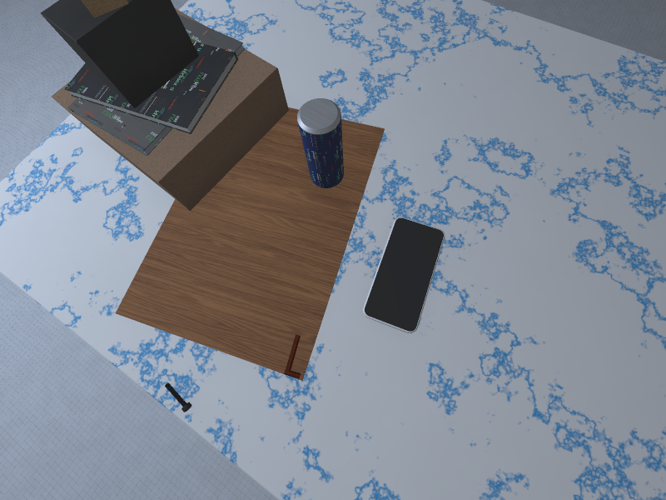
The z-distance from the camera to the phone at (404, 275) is 434mm.
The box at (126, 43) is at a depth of 370mm.
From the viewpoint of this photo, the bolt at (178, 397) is 401mm away.
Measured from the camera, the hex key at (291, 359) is 407mm away.
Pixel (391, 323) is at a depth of 414mm.
